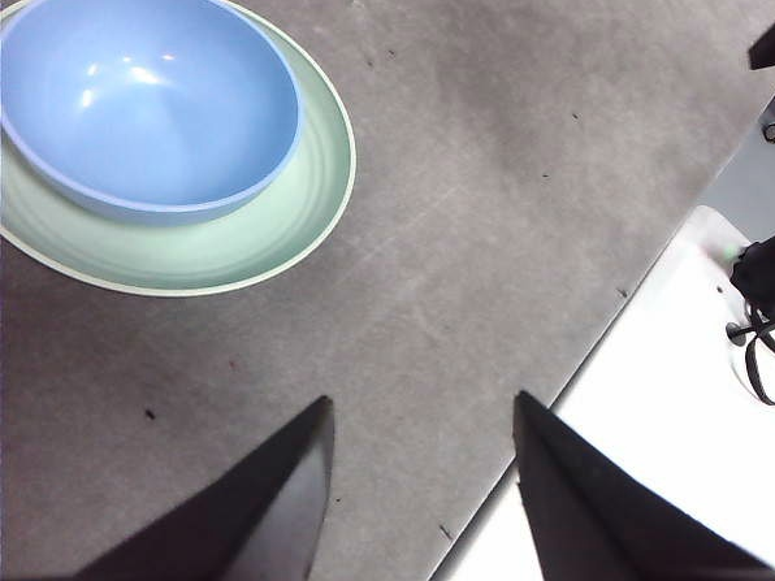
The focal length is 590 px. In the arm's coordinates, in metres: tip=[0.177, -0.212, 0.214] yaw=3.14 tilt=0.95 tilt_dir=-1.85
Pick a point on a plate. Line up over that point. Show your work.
Plate: at (281, 225)
Going straight down, the gripper lands at: (283, 532)
Offset right in the picture: about -0.023 m
Offset up in the picture: about 0.154 m
Picture right, in the arm's axes = (cos(yaw), sin(yaw)) = (cos(3.14), sin(3.14)) = (-1.000, 0.002)
Picture up, in the arm's axes = (-sin(yaw), cos(yaw)) = (-0.002, -1.000)
Move = offset right * picture right + offset up * picture up = -0.023 * (-1.000, 0.002) + 0.154 * (-0.002, -1.000) = (0.023, -0.154) m
Target = tip + move = (0.177, -0.212) + (0.023, -0.154) = (0.200, -0.366) m
Distance to move = sqrt(0.023^2 + (-0.154)^2) = 0.156 m
Lined up already (within 0.02 m)? 0.156 >= 0.02, so no
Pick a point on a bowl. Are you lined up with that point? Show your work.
Bowl: at (143, 87)
Going straight down, the gripper lands at: (283, 532)
Offset right in the picture: about -0.109 m
Offset up in the picture: about 0.223 m
Picture right, in the arm's axes = (cos(yaw), sin(yaw)) = (cos(3.14), sin(3.14)) = (-1.000, 0.002)
Picture up, in the arm's axes = (-sin(yaw), cos(yaw)) = (-0.002, -1.000)
Move = offset right * picture right + offset up * picture up = -0.109 * (-1.000, 0.002) + 0.223 * (-0.002, -1.000) = (0.109, -0.223) m
Target = tip + move = (0.177, -0.212) + (0.109, -0.223) = (0.286, -0.435) m
Distance to move = sqrt(0.109^2 + (-0.223)^2) = 0.248 m
Lined up (within 0.02 m)? 0.248 >= 0.02, so no
